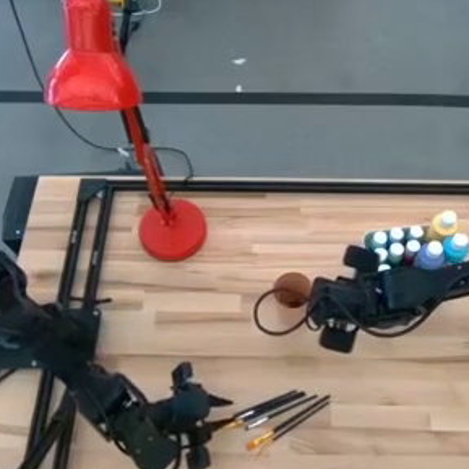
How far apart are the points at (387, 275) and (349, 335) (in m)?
0.188
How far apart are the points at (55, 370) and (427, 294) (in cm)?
52.7
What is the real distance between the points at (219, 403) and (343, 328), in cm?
25.5
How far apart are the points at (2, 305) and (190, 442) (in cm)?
35.9
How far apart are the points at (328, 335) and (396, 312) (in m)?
0.188
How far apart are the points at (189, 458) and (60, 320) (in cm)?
32.5
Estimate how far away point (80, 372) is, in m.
0.737
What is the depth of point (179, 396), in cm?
82.7
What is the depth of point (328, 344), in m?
0.901
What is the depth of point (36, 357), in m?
0.693
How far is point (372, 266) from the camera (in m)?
0.913
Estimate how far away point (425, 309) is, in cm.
74.2
